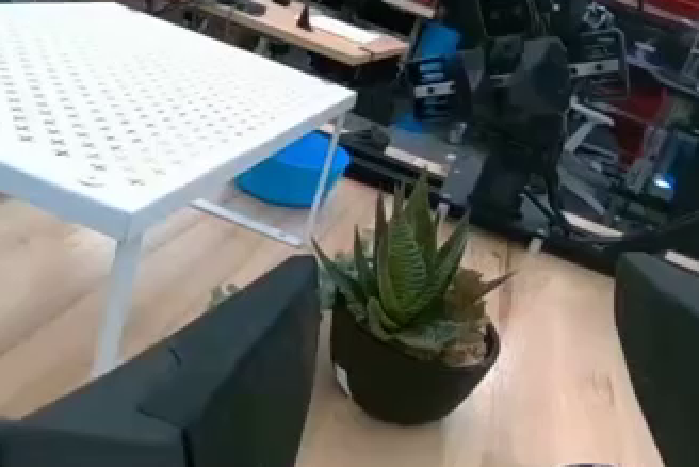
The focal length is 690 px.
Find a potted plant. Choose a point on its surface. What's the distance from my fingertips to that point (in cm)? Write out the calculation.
Where the fingertips would meet: pixel (474, 291), depth ≈ 11.0 cm
Potted plant: pixel (412, 331), depth ≈ 36.1 cm
Forward = object depth - fingertip depth = 36.1 - 11.0 = 25.1 cm
Right of the fingertips ≈ -0.9 cm
Down from the fingertips ≈ 6.5 cm
Distance = √(forward² + right² + down²) = √(25.1² + (-0.9)² + 6.5²) = 25.9 cm
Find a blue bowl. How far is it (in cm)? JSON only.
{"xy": [280, 182], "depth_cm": 63.3}
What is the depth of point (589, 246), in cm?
75.7
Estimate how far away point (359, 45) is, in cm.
208.1
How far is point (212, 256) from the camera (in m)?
0.510
